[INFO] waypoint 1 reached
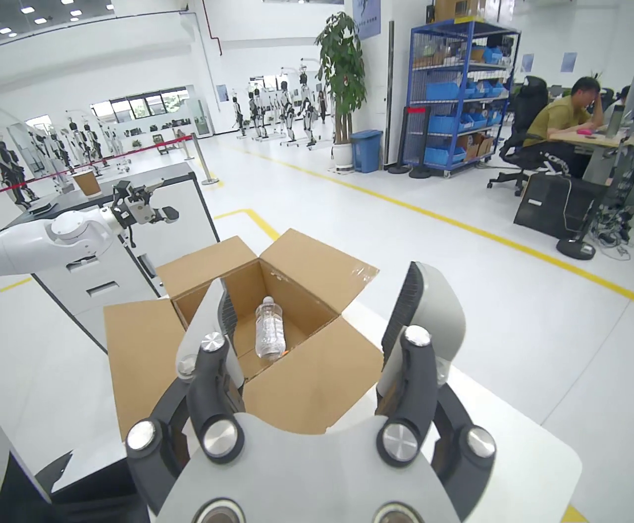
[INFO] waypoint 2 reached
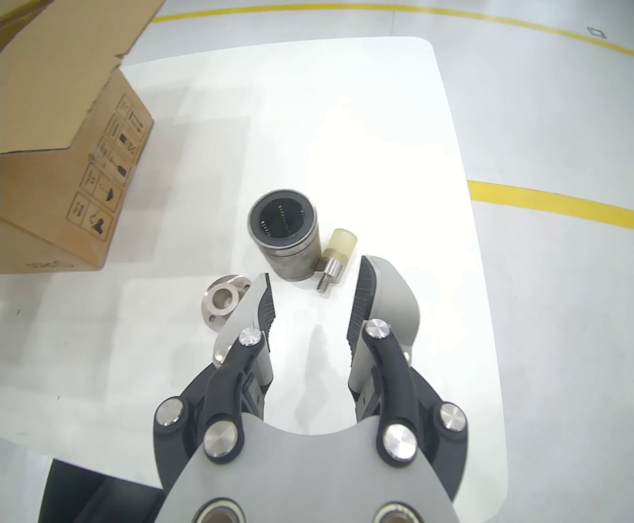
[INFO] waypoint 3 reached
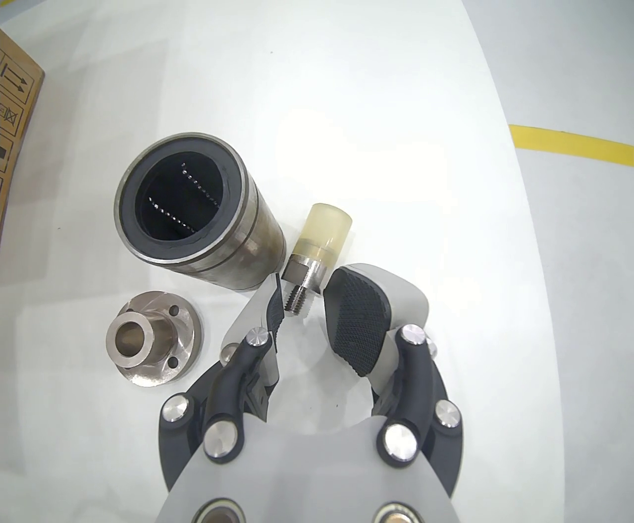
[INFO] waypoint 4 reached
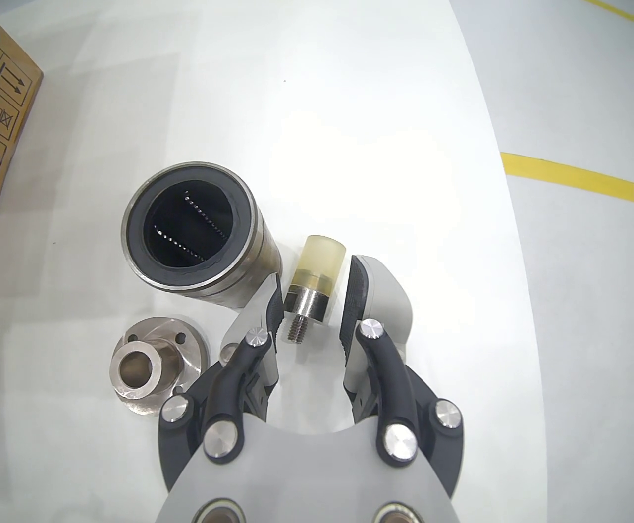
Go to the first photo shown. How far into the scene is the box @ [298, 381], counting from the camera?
About 344mm.
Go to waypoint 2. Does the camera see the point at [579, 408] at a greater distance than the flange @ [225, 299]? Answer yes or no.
yes
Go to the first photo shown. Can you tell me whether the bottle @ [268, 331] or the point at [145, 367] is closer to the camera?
That would be the point at [145, 367].
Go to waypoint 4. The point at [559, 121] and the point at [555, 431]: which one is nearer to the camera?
The point at [555, 431] is closest.
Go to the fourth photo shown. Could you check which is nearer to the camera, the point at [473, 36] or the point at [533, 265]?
Looks like the point at [533, 265].
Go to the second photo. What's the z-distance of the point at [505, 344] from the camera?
Approximately 717mm.
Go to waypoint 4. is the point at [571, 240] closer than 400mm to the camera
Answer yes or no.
no
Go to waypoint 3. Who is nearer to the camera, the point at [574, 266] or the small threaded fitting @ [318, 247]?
Pretty sure it's the small threaded fitting @ [318, 247].
